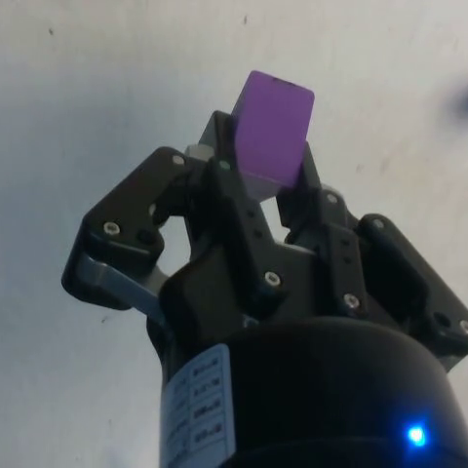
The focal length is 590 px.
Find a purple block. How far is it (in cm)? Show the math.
Location: (272, 109)
Edges: (236, 131), (305, 145)
Apparent span = sqrt((305 - 236)^2 + (145 - 131)^2) = 70 px
Physical span ≈ 2.6 cm
Distance from the camera = focal length * physical span / apparent span = 590 * 2.6 / 70 = 21.9 cm
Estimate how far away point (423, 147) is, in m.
0.392
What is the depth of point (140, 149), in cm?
39.8
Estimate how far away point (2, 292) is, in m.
0.468
